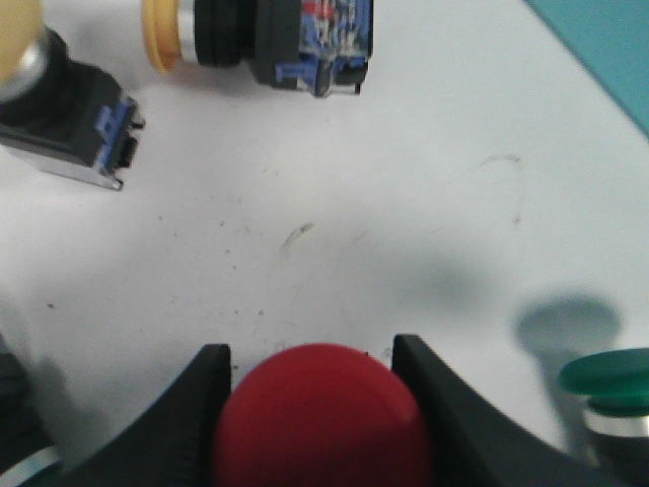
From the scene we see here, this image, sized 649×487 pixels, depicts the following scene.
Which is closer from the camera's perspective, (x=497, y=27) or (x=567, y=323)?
(x=567, y=323)

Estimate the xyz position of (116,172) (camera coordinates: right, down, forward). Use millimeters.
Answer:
(-76, -18, 182)

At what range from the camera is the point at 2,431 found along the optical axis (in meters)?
0.139

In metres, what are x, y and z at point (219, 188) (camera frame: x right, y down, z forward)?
(-0.039, -0.012, 0.183)

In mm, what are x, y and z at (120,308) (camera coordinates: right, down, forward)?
(-71, 30, 173)

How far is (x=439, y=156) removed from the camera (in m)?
0.187

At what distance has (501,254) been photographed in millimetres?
180

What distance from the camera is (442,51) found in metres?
0.196

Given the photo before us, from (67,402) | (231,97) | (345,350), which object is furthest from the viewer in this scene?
(231,97)

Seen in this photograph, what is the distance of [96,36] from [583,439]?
0.745 feet

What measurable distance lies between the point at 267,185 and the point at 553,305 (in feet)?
0.363

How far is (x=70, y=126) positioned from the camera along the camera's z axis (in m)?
0.146

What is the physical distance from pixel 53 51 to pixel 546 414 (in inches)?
7.24

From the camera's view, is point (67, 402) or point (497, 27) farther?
point (497, 27)

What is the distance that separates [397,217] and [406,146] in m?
0.028

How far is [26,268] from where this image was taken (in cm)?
17.5

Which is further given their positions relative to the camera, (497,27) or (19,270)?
(497,27)

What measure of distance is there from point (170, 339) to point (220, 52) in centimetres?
10.0

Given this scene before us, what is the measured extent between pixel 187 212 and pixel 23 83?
2.77 inches

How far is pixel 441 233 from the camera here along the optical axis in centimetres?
18.1

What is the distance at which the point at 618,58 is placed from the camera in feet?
0.634

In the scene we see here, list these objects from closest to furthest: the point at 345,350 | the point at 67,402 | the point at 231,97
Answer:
the point at 345,350, the point at 67,402, the point at 231,97

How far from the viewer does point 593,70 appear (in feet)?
0.625
